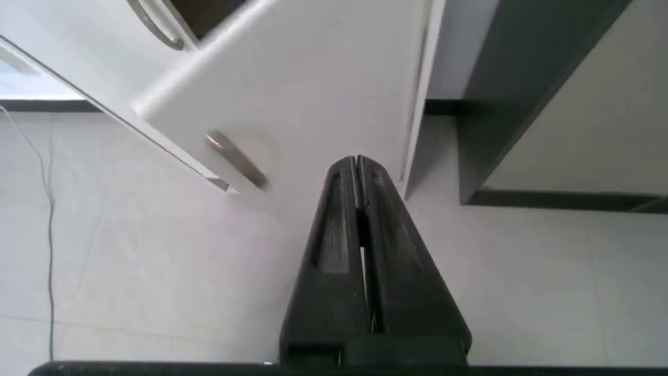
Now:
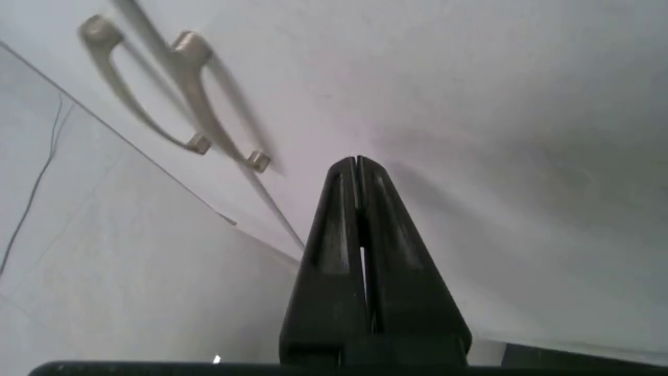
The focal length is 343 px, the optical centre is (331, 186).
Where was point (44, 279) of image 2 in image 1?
[90, 297]
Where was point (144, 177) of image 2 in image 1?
[139, 188]
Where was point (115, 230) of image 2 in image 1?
[132, 237]
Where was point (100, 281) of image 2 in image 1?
[137, 279]
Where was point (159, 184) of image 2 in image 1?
[153, 189]
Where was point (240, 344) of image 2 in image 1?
[267, 277]
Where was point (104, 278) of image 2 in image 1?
[139, 275]
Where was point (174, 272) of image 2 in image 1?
[194, 248]
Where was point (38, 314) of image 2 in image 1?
[97, 324]
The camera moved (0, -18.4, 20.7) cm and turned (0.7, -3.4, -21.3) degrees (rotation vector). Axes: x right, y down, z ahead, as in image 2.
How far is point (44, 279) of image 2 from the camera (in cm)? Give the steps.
Same point in image 1: (90, 297)
Lens distortion: small
Without the rotation = (90, 297) rotated by (-0.7, 3.4, 21.3) degrees = (95, 209)
Shift in y = 209 − 279 = -70 px
Pixels from centre = 209 − 186 = 23 px
Depth = (focal length × move down − pixels from centre × move ahead) ÷ shift = (343 × (-18.4) − 23 × 20.7) ÷ (-70) = (-6311.2 − 476.1) ÷ (-70) = -6787.3 ÷ (-70) = 97.0 cm
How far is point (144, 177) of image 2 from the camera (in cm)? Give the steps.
Same point in image 1: (139, 188)
Lens distortion: small
Without the rotation = (139, 188) rotated by (-0.7, 3.4, 21.3) degrees = (176, 128)
Shift in y = 128 − 177 = -49 px
Pixels from centre = 128 − 186 = -58 px
Depth = (focal length × move down − pixels from centre × move ahead) ÷ shift = (343 × (-18.4) − (-58) × 20.7) ÷ (-49) = (-6311.2 − (-1200.6)) ÷ (-49) = -5110.6 ÷ (-49) = 104.3 cm
